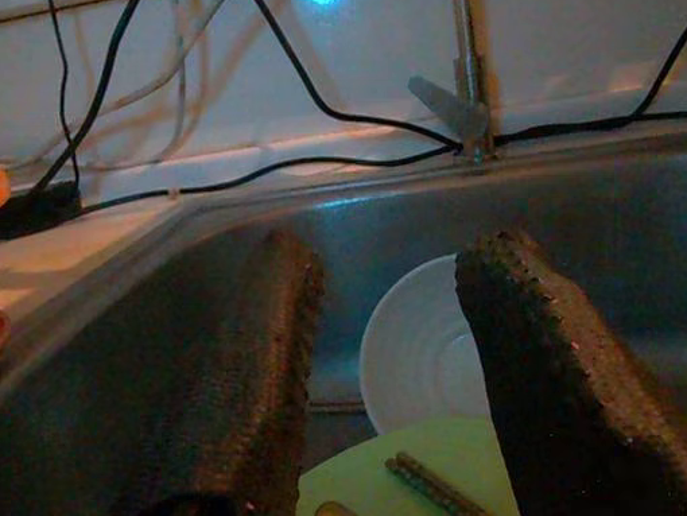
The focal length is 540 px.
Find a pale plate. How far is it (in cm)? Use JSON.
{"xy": [419, 367], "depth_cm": 42.1}
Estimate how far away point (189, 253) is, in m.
0.42
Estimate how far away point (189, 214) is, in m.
0.47
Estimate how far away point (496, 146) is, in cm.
51.1
